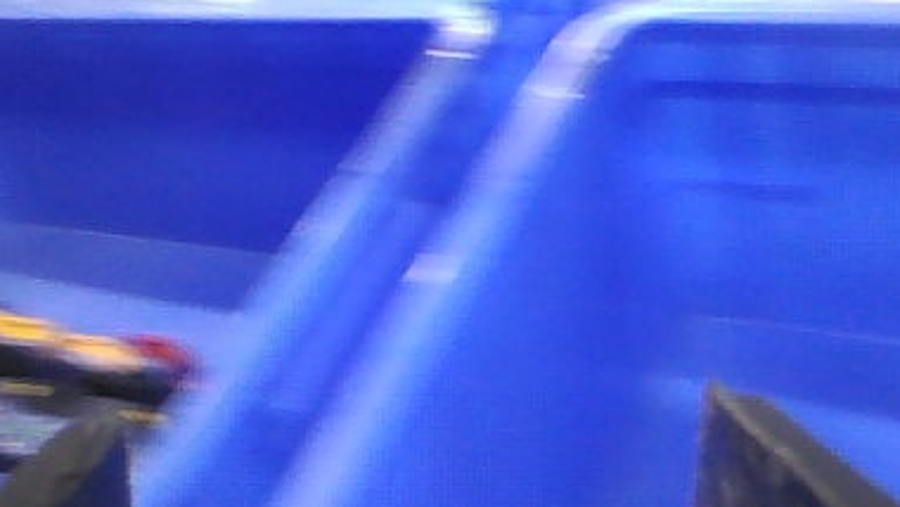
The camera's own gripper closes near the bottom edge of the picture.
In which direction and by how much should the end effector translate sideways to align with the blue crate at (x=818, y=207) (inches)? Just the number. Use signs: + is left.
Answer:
-6.7
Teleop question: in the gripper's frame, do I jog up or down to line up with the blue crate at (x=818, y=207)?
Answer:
down
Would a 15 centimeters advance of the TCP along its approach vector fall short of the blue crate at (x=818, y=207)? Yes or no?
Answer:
Yes.
